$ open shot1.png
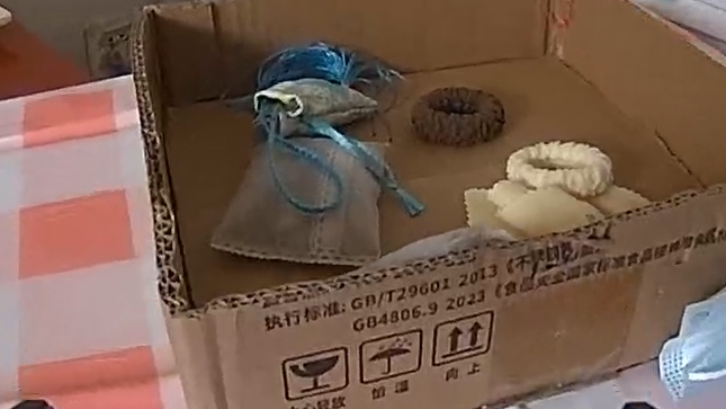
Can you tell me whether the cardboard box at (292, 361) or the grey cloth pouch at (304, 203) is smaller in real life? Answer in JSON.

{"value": "grey cloth pouch"}

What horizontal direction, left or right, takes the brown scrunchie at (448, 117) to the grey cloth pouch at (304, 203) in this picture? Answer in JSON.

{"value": "left"}

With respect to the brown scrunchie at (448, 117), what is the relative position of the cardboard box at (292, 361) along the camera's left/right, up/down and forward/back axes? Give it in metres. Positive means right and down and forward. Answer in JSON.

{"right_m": -0.069, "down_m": 0.091, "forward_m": -0.163}

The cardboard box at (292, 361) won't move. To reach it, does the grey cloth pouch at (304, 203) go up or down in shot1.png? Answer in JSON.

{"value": "down"}

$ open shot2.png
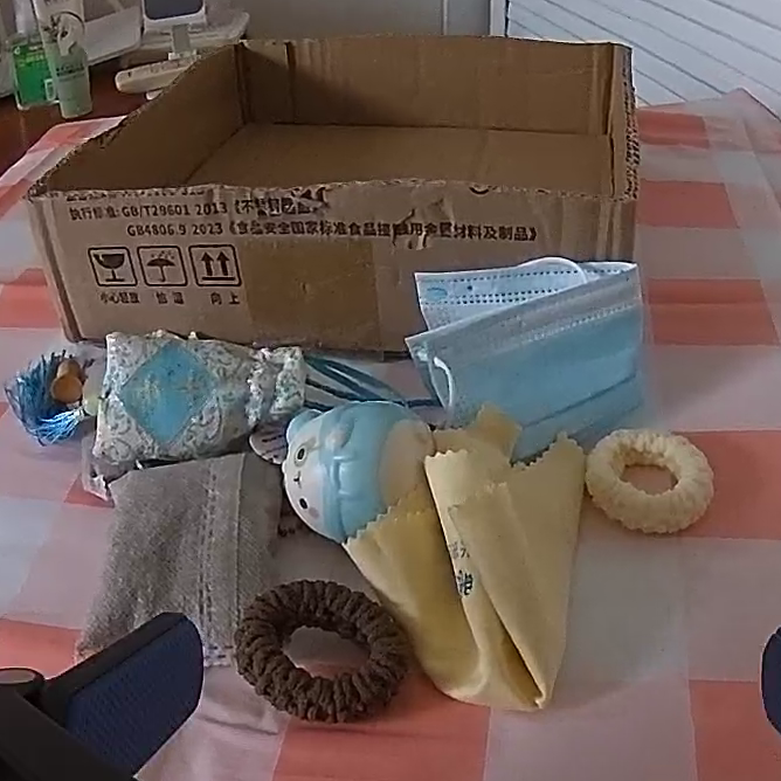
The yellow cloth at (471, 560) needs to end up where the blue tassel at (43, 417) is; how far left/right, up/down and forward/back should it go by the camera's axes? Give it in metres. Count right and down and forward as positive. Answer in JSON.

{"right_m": -0.179, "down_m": -0.040, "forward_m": 0.093}

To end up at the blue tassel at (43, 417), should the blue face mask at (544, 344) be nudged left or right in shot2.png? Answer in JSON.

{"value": "left"}

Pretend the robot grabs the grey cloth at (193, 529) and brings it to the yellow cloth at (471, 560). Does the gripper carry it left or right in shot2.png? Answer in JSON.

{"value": "right"}

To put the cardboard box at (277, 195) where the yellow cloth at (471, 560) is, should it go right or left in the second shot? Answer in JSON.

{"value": "right"}

